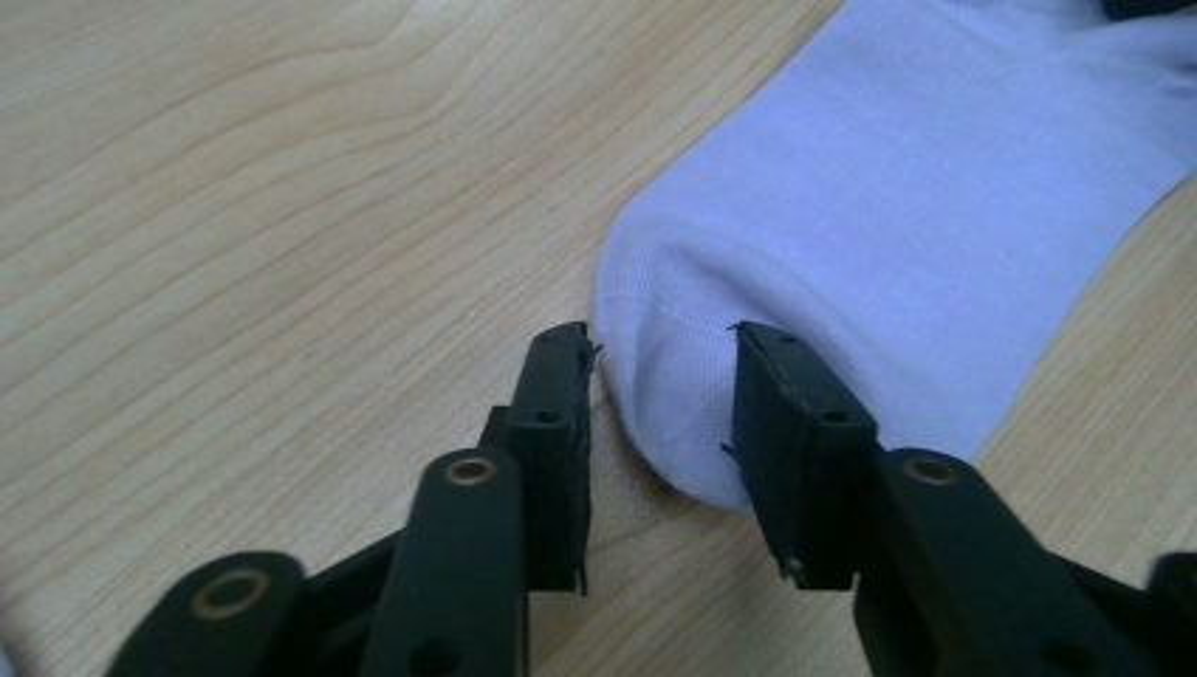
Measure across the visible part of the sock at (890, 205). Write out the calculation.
Real span ≈ 8.5 cm
Edges: (773, 77), (1035, 362)
Span in pixels = √((1035 − 773)² + (362 − 77)²) = 387 px
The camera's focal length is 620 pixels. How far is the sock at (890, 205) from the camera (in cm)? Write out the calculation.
Depth = focal length × real span / span in pixels = 620 × 8.5 / 387 = 13.6 cm
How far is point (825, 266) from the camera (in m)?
0.126
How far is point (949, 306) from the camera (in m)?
0.124
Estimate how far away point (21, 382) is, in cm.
11.4
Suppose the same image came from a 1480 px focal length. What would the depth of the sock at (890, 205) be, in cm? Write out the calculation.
Depth = focal length × real span / span in pixels = 1480 × 8.5 / 387 = 32.5 cm
